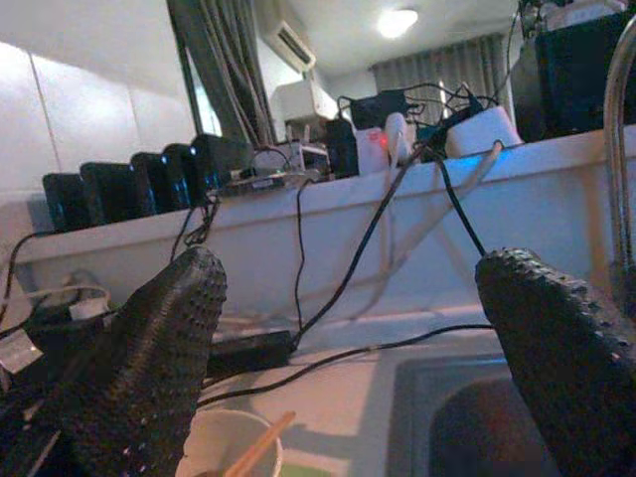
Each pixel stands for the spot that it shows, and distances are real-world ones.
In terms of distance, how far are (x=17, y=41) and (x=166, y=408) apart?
99.5 centimetres

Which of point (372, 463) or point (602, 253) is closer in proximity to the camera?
point (372, 463)

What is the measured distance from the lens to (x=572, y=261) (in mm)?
477

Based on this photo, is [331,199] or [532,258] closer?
[532,258]

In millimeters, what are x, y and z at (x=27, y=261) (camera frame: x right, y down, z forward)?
(-509, 44, 695)

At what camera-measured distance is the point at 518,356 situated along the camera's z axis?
0.084 metres

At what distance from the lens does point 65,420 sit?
5.3 centimetres

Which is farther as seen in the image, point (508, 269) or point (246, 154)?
point (246, 154)

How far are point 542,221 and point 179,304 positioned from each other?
49.7cm

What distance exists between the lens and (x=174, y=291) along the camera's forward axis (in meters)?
0.076

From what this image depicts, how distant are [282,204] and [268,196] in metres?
0.022

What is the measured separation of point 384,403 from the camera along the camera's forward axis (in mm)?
423

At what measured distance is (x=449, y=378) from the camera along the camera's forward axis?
0.448m

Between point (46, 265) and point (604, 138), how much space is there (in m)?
0.852

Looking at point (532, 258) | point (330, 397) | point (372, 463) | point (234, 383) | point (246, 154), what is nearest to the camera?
point (532, 258)

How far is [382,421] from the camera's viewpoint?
39.4 cm

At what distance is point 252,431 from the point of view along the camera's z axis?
30.3 cm

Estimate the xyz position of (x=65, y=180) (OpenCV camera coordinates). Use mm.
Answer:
(-455, -100, 713)

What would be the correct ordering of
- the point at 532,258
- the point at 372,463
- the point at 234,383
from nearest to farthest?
1. the point at 532,258
2. the point at 372,463
3. the point at 234,383

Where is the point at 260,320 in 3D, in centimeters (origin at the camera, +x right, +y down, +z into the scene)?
(-8.7, 12.4, 59.1)

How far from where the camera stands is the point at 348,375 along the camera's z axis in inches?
19.46

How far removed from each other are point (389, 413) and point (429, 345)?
0.474 ft
